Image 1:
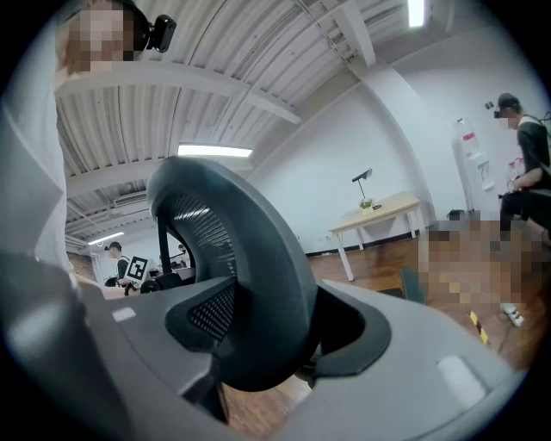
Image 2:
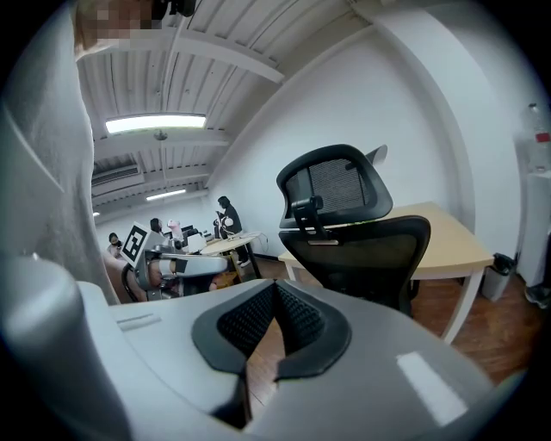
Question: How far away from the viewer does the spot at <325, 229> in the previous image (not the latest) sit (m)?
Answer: 2.5 m

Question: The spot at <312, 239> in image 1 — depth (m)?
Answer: 2.8 m

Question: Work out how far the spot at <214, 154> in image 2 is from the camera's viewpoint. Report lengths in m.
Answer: 3.1 m

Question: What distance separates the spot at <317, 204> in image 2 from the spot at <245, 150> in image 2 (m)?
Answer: 2.4 m

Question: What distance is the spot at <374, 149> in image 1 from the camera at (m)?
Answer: 1.6 m

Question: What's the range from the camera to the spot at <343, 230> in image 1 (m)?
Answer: 1.3 m

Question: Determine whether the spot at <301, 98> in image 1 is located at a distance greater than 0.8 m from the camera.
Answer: yes

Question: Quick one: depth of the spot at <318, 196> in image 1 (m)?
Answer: 2.4 m

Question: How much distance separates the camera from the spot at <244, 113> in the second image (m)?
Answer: 1.9 m

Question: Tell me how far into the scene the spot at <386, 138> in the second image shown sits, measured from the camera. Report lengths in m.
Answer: 0.9 m

